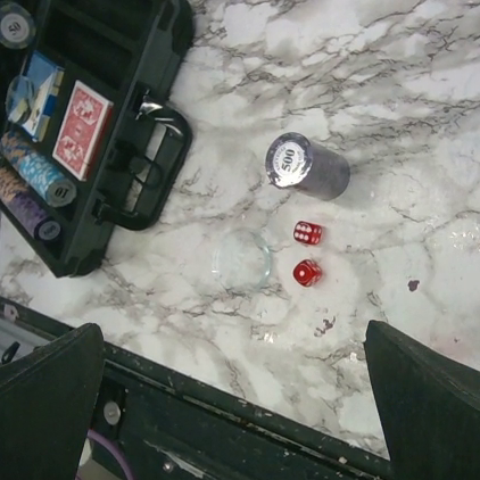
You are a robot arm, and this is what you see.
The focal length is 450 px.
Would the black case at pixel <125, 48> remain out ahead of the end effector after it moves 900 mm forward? no
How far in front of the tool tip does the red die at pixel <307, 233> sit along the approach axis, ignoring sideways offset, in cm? Roughly 18.5 cm ahead of the tips.
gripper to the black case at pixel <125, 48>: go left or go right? Left, as far as I can tell.
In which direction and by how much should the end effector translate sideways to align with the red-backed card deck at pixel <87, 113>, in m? 0.168 m to the left, roughly.
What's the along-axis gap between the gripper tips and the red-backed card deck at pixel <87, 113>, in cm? Roughly 35.8 cm.
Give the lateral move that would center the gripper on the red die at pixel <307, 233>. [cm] Best guess: 5.3 cm to the right.
